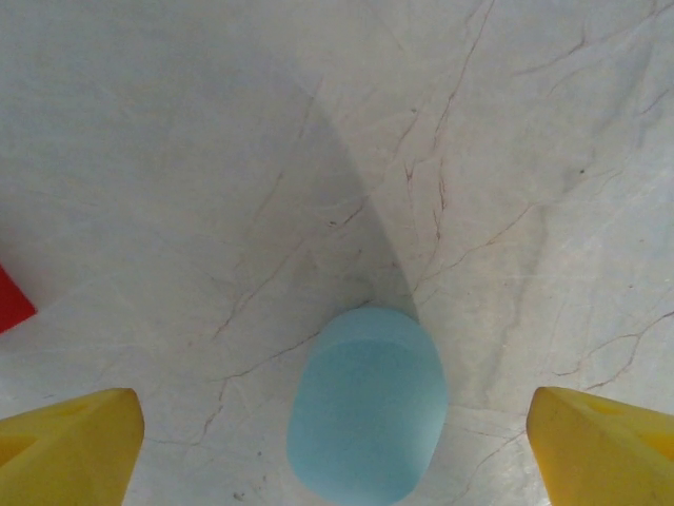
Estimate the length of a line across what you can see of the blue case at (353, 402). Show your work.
Actual size ≈ 4.0 cm
Edge pixels: (298, 384), (441, 431)
Size in the image = √((441 − 298)² + (431 − 384)²) = 151 px
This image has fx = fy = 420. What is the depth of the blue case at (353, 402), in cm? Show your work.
Depth = focal length × actual size / size in the image = 420 × 4.0 / 151 = 11.1 cm
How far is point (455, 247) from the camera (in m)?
0.12
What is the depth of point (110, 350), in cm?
14.8
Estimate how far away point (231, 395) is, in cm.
14.6
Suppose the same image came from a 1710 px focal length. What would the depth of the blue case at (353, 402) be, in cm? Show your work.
Depth = focal length × actual size / size in the image = 1710 × 4.0 / 151 = 45.3 cm
